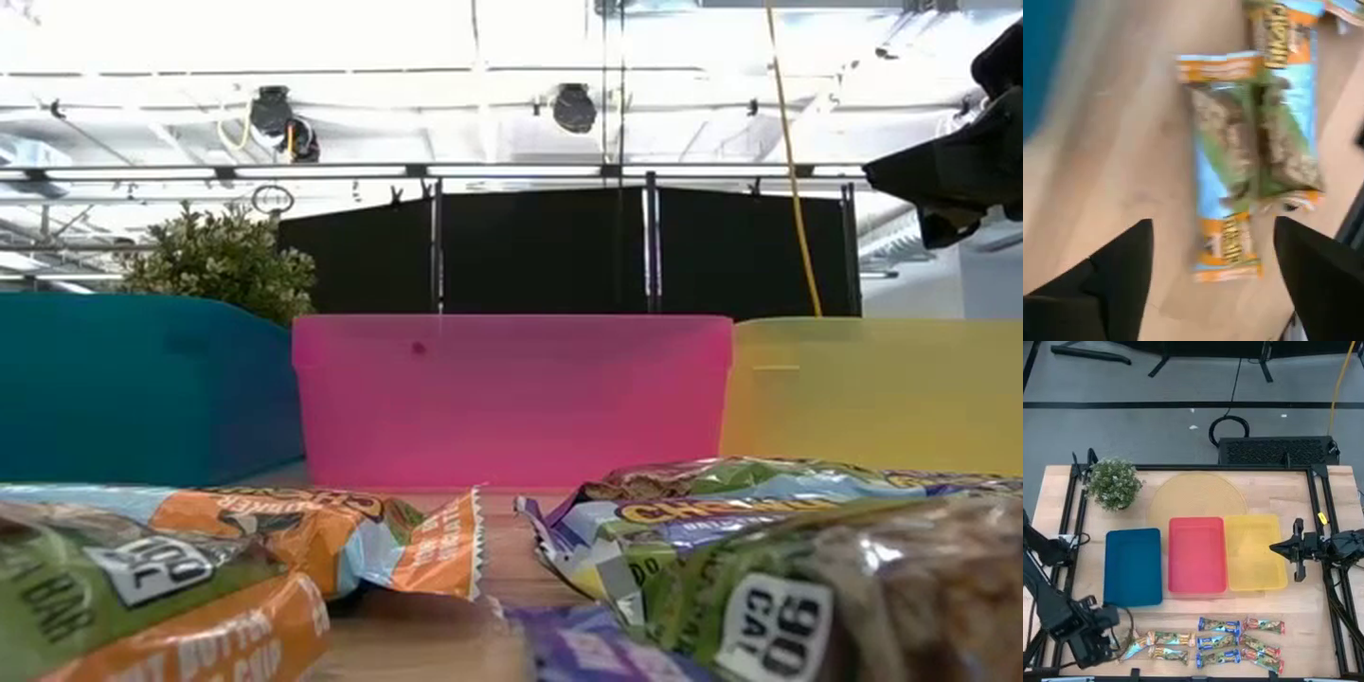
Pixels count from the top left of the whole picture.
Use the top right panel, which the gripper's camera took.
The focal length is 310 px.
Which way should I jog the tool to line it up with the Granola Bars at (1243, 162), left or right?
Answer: right
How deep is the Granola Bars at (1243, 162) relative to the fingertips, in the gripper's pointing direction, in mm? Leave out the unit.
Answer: 75
